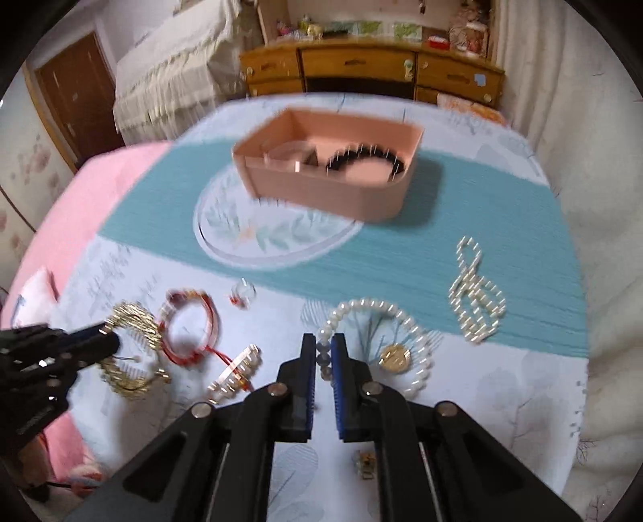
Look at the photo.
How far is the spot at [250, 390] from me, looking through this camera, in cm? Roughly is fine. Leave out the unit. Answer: 15
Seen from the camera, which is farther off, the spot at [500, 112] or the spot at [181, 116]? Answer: spot at [181, 116]
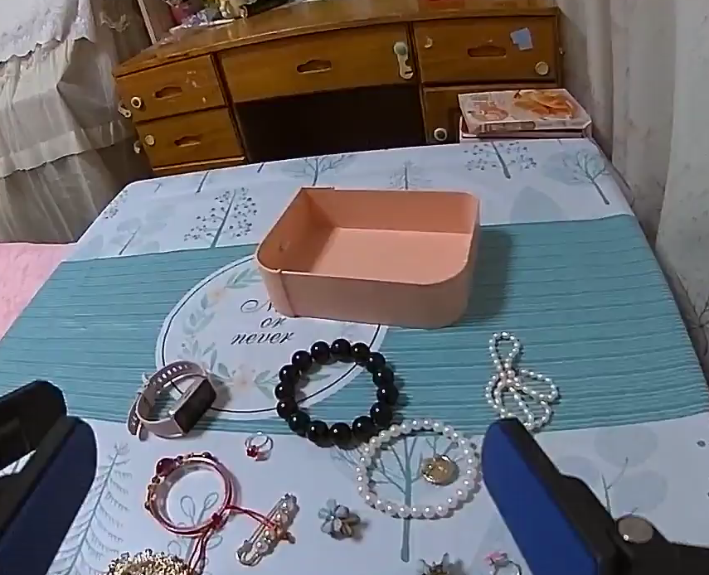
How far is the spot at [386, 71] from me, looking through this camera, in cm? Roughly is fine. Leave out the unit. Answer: 113
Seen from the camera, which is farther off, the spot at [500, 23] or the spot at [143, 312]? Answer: spot at [500, 23]
